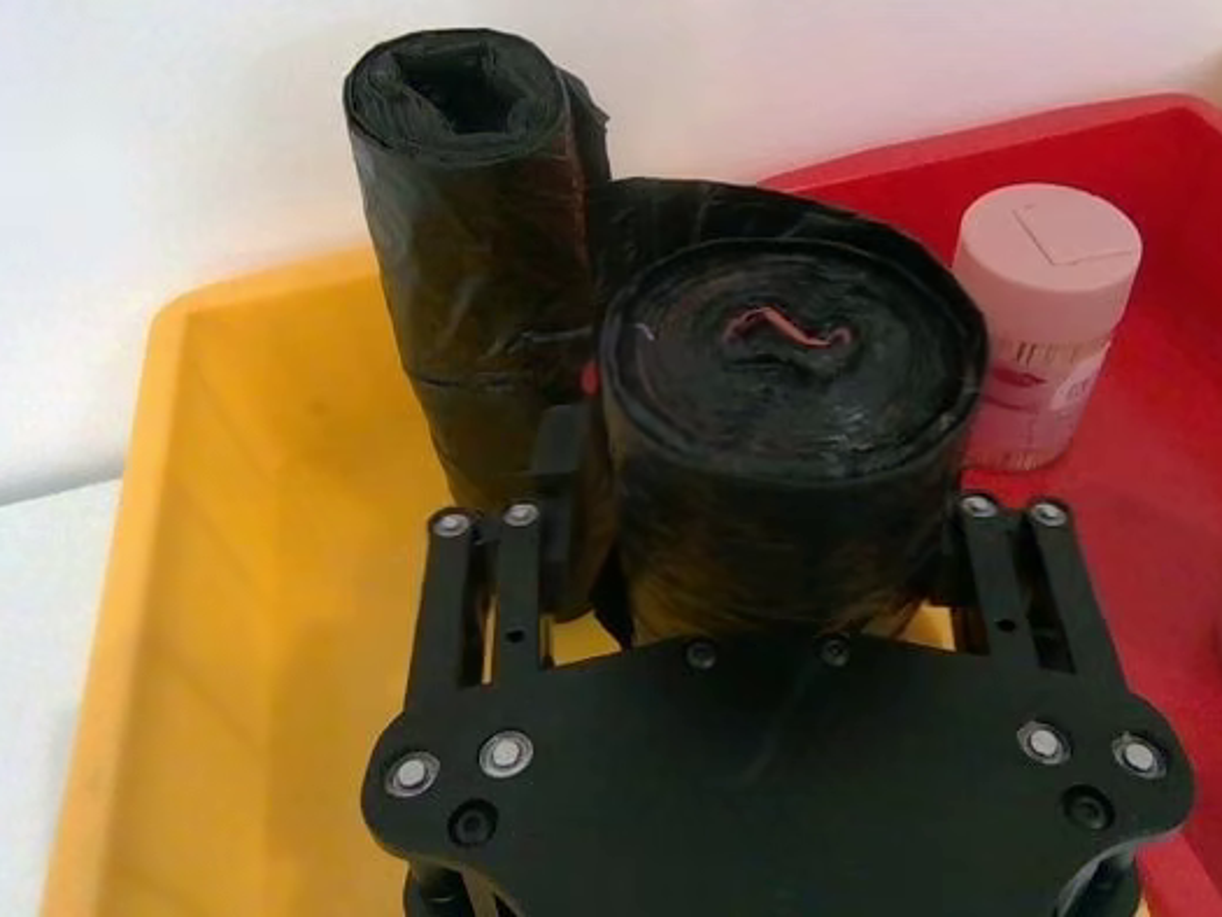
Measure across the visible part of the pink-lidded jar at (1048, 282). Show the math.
Real size ≈ 9.3 cm
Endpoints: (1048, 185), (1048, 461)
Size in the image = 461 - 185 = 276 px
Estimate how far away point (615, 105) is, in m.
0.31
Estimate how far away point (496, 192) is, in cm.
16.8
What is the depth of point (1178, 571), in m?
0.29
